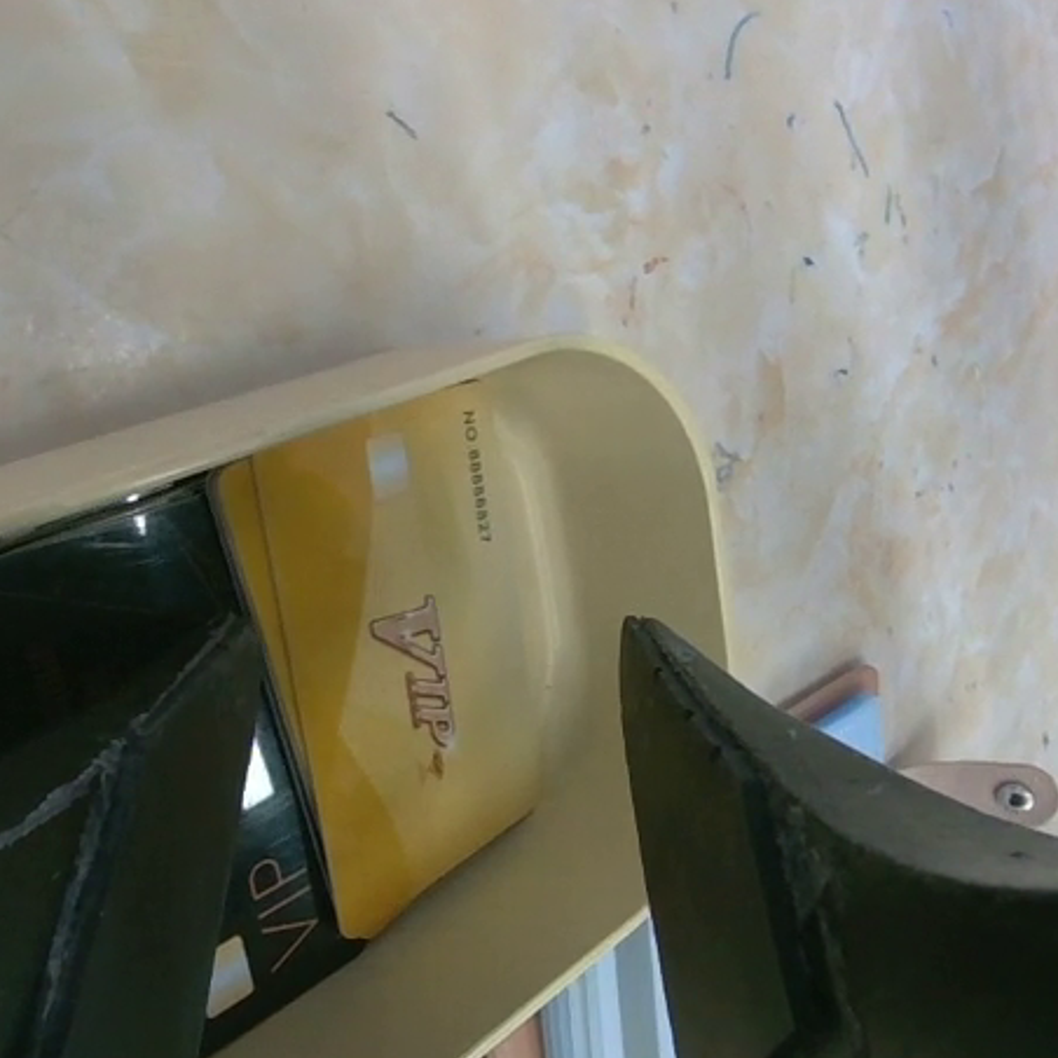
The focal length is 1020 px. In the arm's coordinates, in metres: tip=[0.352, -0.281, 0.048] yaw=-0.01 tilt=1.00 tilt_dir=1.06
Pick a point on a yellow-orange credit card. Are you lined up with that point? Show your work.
Yellow-orange credit card: pixel (378, 546)
Spot straight below the gripper: (357, 626)
Error right in the picture ~ 0.004 m
Error up in the picture ~ 0.013 m
Picture right, in the arm's axes = (cos(yaw), sin(yaw)) = (cos(-0.01), sin(-0.01)) = (1.000, -0.010)
Picture up, in the arm's axes = (-sin(yaw), cos(yaw)) = (0.010, 1.000)
Move = error right * picture right + error up * picture up = 0.004 * (1.000, -0.010) + 0.013 * (0.010, 1.000) = (0.004, 0.013) m
Target = tip + move = (0.352, -0.281) + (0.004, 0.013) = (0.356, -0.268) m
Length of the move = sqrt(0.004**2 + 0.013**2) = 0.014 m
Lined up (within 0.02 m)? 0.014 < 0.02, so yes
